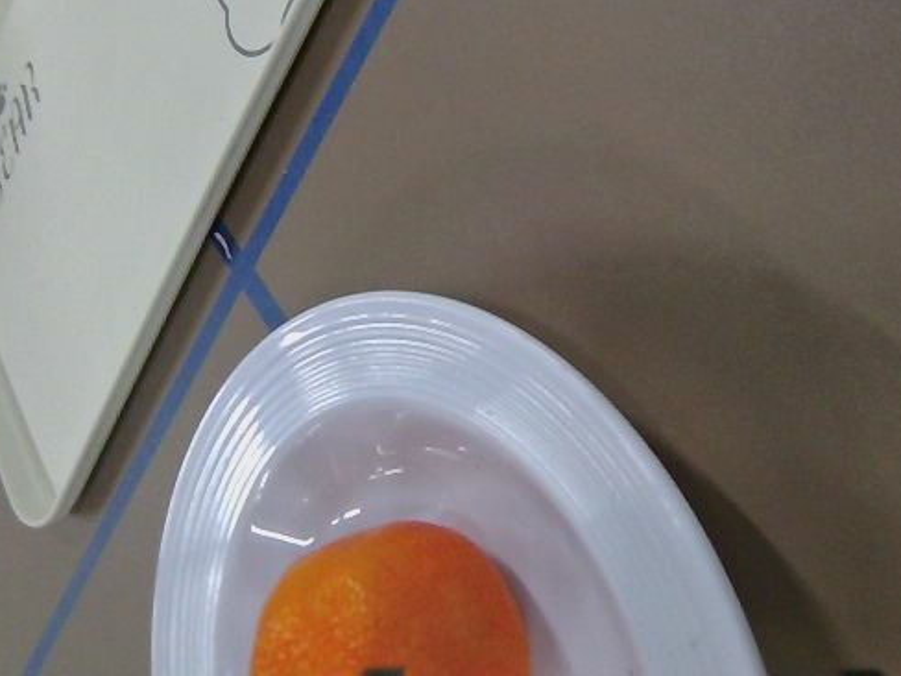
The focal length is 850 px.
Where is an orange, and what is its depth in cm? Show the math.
Location: (403, 597)
Edge pixels: (268, 599), (514, 599)
Size in the image = 514 − 268 = 246 px
True size ≈ 6.1 cm
Depth = focal length × true size ÷ size in the image = 850 × 6.1 ÷ 246 = 21.1 cm
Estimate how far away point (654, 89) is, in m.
0.22
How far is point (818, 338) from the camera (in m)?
0.19
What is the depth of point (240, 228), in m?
0.33
